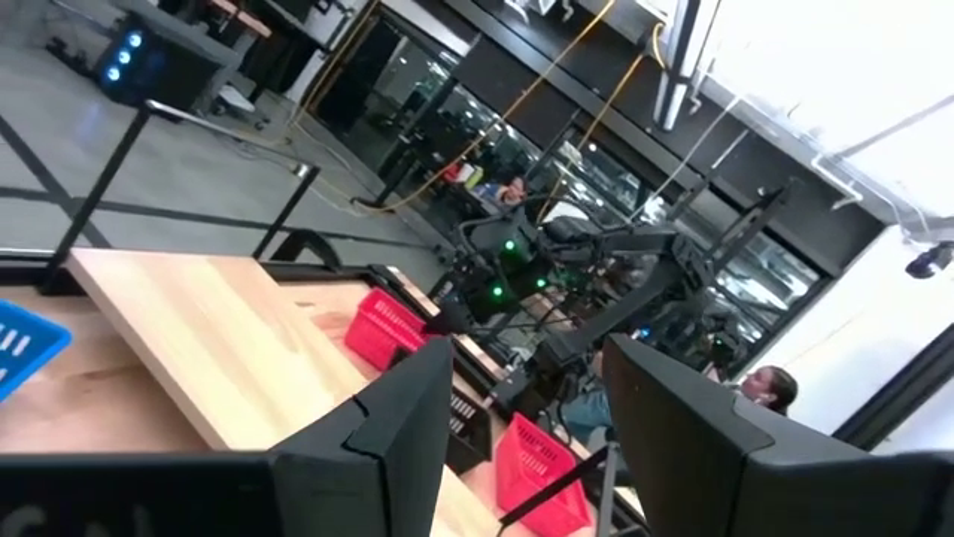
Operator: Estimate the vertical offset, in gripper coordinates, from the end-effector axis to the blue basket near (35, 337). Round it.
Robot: Down by 0.08 metres.
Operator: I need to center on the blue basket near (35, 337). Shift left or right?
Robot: Left.
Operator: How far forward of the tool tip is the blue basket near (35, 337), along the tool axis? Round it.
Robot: About 0.16 metres.
